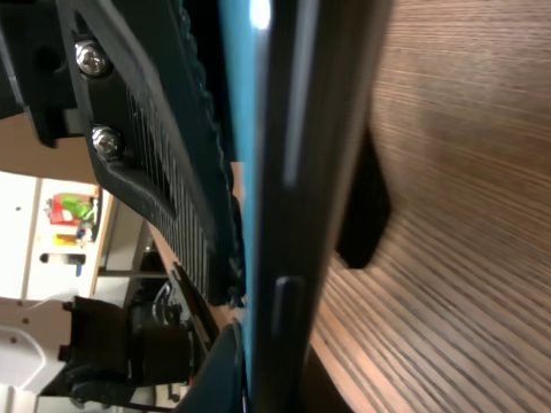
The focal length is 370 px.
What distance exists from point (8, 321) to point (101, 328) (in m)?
0.08

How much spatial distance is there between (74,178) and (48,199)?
4.836 feet

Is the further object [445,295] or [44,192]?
[44,192]

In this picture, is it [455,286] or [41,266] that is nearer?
[455,286]

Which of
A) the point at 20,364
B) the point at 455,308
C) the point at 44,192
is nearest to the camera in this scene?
the point at 455,308

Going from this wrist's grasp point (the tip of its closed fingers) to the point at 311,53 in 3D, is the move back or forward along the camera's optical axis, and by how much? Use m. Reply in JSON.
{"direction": "back", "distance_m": 0.058}

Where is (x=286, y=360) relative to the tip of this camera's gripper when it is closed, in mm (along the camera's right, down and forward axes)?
(4, -10, -36)

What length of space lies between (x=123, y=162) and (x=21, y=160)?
766 millimetres

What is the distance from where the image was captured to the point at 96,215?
1930 millimetres

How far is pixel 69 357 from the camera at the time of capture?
12.04 inches

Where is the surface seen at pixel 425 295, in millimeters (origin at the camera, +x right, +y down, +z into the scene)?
(83, 50, 209)

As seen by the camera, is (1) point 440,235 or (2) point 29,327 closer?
(1) point 440,235

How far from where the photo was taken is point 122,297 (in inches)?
88.43

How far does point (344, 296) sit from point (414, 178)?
0.09 meters

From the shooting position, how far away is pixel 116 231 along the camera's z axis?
2.10 meters

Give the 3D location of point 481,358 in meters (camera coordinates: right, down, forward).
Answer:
(0.099, 0.073, 0.180)

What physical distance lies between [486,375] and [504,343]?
1.9cm

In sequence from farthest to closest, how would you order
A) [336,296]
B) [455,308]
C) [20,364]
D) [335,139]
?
[20,364] > [336,296] > [455,308] > [335,139]

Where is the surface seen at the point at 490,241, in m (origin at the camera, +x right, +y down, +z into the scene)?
(0.105, 0.017, 0.183)

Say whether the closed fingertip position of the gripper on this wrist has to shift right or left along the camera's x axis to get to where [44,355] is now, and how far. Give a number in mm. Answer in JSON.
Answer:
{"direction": "left", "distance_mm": 183}

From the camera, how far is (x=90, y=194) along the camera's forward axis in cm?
200.3

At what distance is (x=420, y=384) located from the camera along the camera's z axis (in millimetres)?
204

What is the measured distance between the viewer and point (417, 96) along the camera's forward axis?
230 millimetres

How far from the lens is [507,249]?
0.18 m

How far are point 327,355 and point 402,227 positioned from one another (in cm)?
10.9

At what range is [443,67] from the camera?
21.7 cm

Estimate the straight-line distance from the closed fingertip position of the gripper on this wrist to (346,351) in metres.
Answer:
0.18
